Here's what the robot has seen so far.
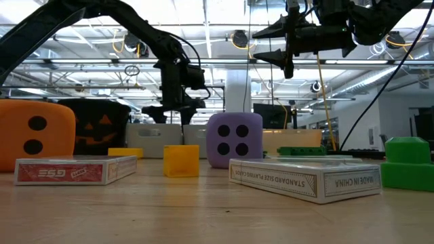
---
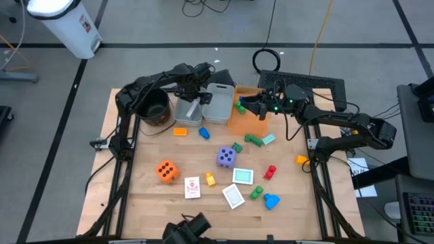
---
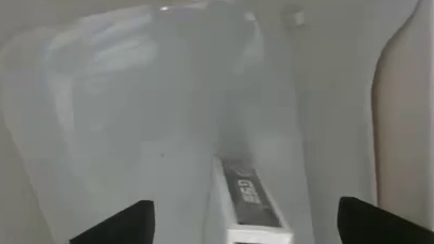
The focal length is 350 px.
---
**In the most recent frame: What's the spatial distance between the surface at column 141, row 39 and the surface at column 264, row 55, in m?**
The distance is about 0.050 m.

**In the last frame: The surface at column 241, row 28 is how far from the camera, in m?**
0.141 m or so.

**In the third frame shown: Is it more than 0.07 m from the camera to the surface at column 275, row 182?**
Yes

